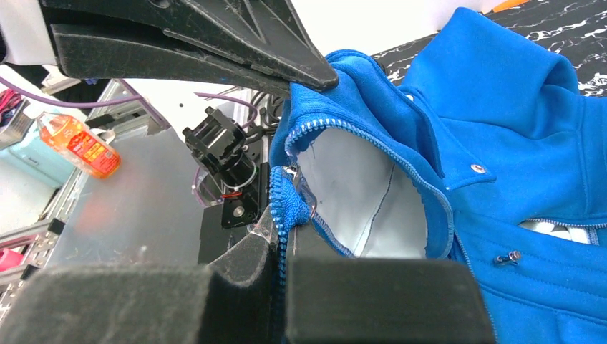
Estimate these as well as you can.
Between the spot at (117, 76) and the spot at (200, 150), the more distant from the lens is the spot at (200, 150).
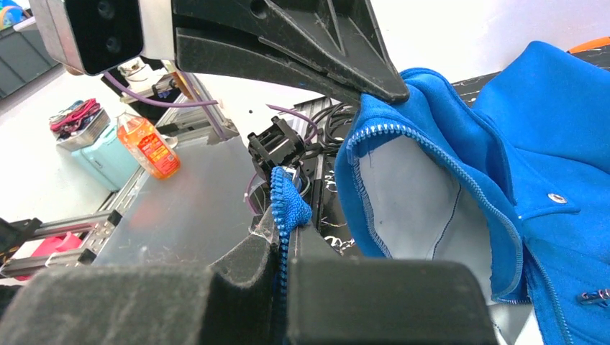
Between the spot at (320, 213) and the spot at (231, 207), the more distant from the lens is the spot at (231, 207).
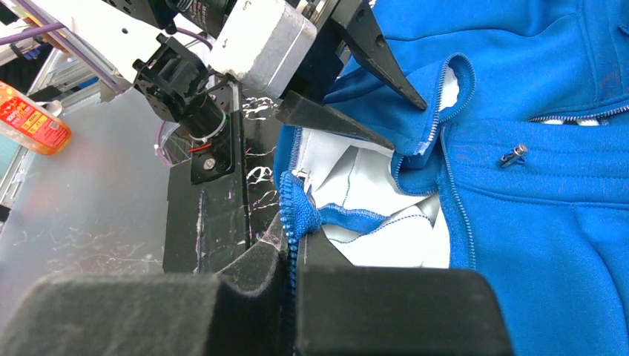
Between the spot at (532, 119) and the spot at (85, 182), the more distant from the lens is the spot at (85, 182).
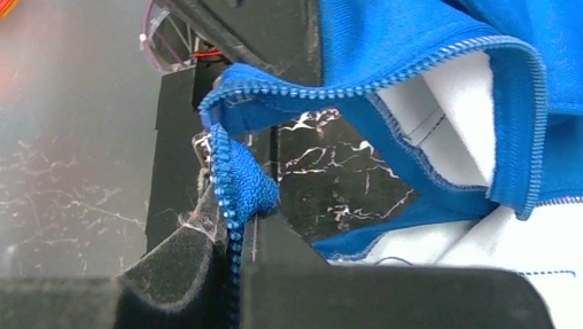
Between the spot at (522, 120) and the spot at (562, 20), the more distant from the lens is the spot at (562, 20).
